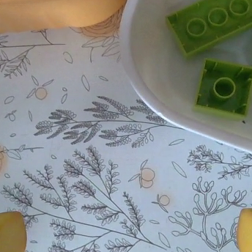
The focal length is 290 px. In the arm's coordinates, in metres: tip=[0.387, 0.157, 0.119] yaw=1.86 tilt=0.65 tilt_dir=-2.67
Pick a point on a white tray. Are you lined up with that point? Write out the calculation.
White tray: pixel (184, 87)
Spot straight below the gripper: (150, 198)
Gap right in the picture ~ 0.027 m
Gap up in the picture ~ 0.076 m
Picture right, in the arm's axes = (cos(yaw), sin(yaw)) = (cos(1.86), sin(1.86)) = (-0.285, 0.958)
Picture up, in the arm's axes = (-sin(yaw), cos(yaw)) = (-0.958, -0.285)
Move = gap right * picture right + gap up * picture up = 0.027 * (-0.285, 0.958) + 0.076 * (-0.958, -0.285) = (-0.081, 0.004) m
New position = tip + move = (0.387, 0.157) + (-0.081, 0.004) = (0.306, 0.161) m
Distance to move = sqrt((-0.081)**2 + 0.004**2) = 0.081 m
Lined up (within 0.02 m)? 0.081 >= 0.02, so no
